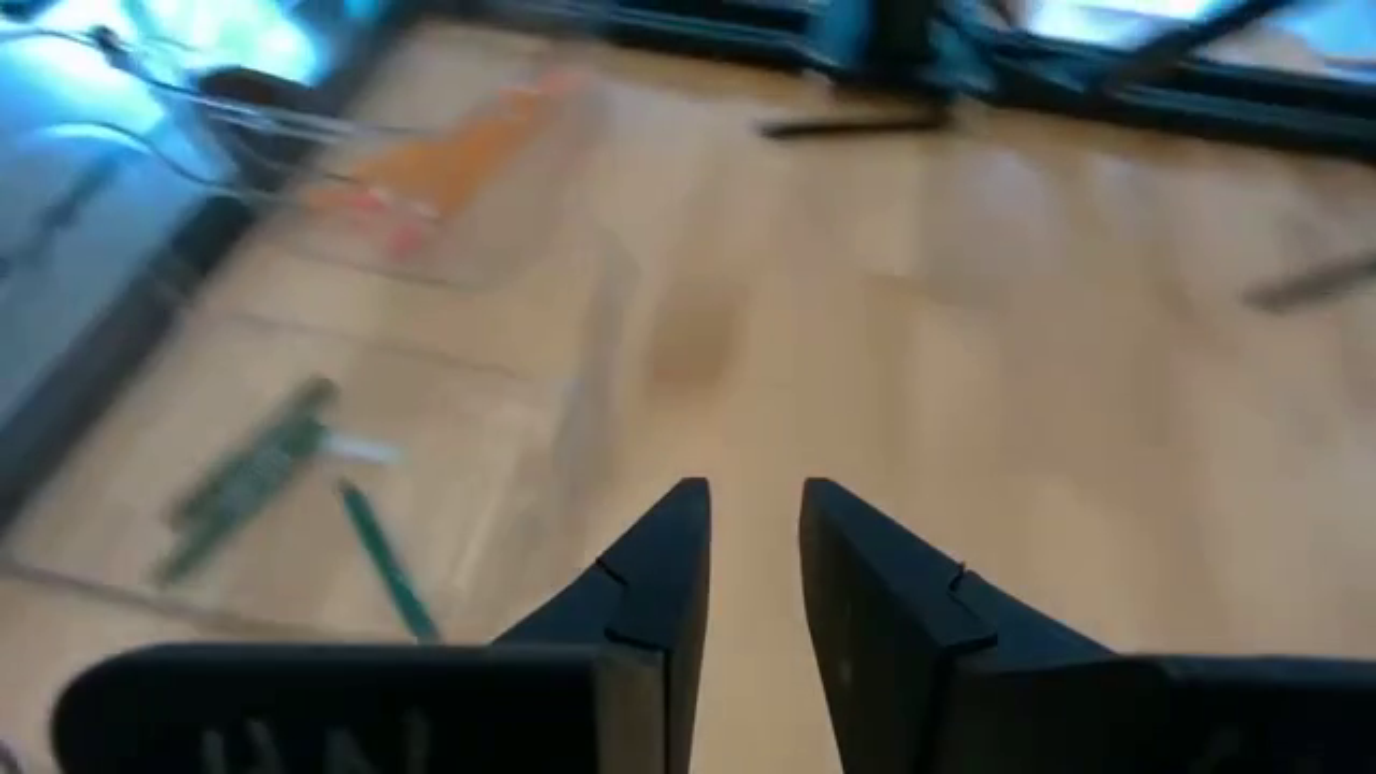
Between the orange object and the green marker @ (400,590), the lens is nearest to the green marker.
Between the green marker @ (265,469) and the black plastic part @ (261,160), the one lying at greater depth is the black plastic part.
